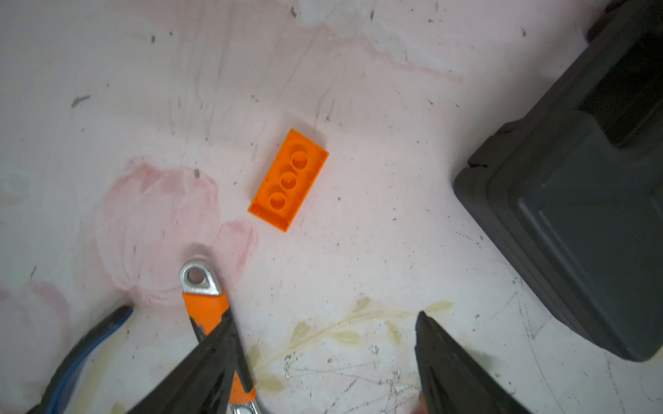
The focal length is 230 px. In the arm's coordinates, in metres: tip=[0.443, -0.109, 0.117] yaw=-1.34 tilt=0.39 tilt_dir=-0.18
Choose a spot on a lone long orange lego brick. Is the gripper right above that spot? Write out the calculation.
Lone long orange lego brick: pixel (288, 179)
Going straight down, the gripper lands at: (307, 253)
Gap right in the image ≈ -0.014 m
Gap up in the image ≈ 0.058 m
Image right, in the arm's axes = (cos(yaw), sin(yaw)) = (cos(-1.34), sin(-1.34)) = (0.229, -0.973)
Image up, in the arm's axes = (-sin(yaw), cos(yaw)) = (0.973, 0.229)
Move = gap right · image right + gap up · image up = -0.014 · (0.229, -0.973) + 0.058 · (0.973, 0.229) = (0.053, 0.027) m
Target = tip + move = (0.443, -0.109) + (0.053, 0.027) = (0.496, -0.082) m
Length of the move = √(0.053² + 0.027²) = 0.059 m
Lined up (within 0.02 m)? 0.059 ≥ 0.02, so no
